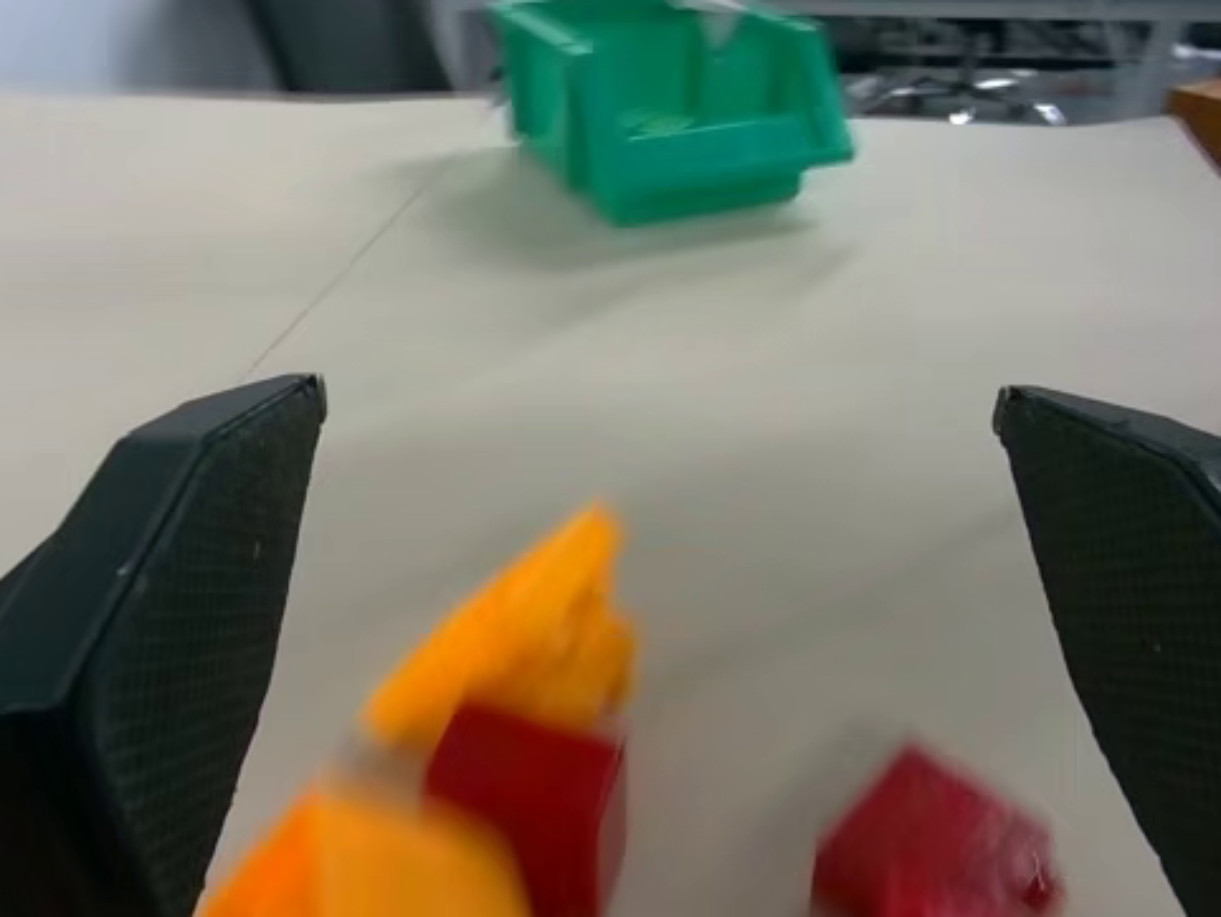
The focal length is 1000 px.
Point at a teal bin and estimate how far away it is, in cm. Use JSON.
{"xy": [670, 110], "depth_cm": 65.8}
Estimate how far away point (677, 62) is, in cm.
64.6
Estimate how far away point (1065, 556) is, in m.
0.088
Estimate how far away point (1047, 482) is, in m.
0.091
